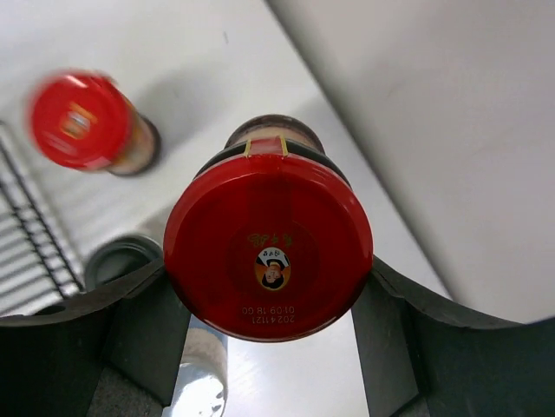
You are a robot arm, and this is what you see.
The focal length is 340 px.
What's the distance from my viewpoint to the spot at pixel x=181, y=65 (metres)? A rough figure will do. About 0.37 m
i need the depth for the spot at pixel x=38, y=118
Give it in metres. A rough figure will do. About 0.22 m
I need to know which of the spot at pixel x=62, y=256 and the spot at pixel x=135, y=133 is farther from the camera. The spot at pixel x=62, y=256
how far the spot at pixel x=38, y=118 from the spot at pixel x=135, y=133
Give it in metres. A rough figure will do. About 0.06 m
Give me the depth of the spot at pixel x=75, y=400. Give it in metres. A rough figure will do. About 0.07 m
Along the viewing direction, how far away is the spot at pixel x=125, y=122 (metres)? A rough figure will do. About 0.23 m
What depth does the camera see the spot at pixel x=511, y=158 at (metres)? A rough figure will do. About 0.23 m
